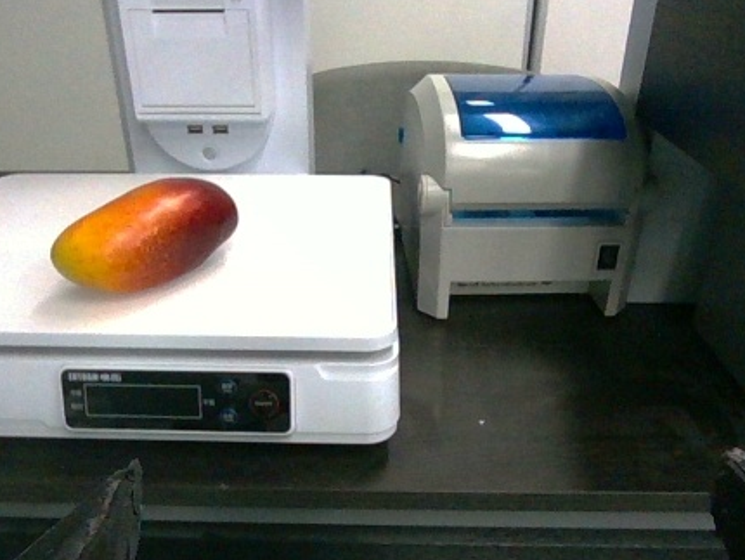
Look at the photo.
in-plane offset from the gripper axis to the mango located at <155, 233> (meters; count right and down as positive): -0.129, 0.085
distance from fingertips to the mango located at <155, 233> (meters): 0.339
